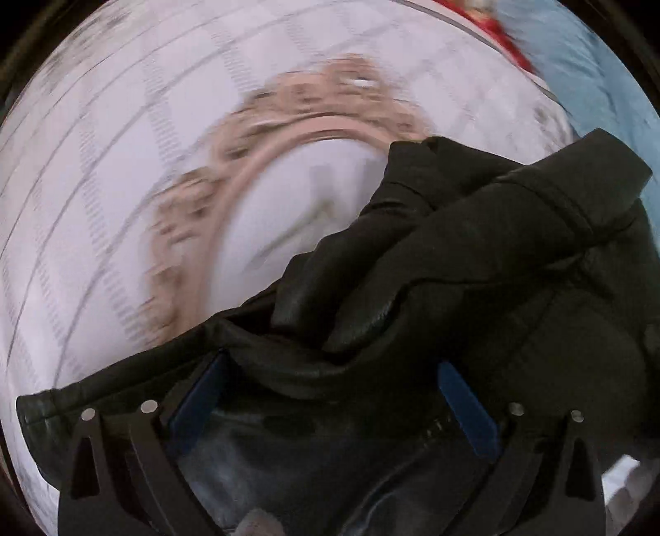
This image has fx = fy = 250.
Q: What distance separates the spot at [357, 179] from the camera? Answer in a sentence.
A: The camera is 191 mm from the spot at [357, 179].
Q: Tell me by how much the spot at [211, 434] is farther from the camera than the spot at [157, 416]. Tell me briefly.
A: Estimated 54 mm.
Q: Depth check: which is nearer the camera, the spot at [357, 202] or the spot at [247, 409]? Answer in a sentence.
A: The spot at [247, 409] is closer.
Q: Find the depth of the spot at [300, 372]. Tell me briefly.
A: About 96 mm.
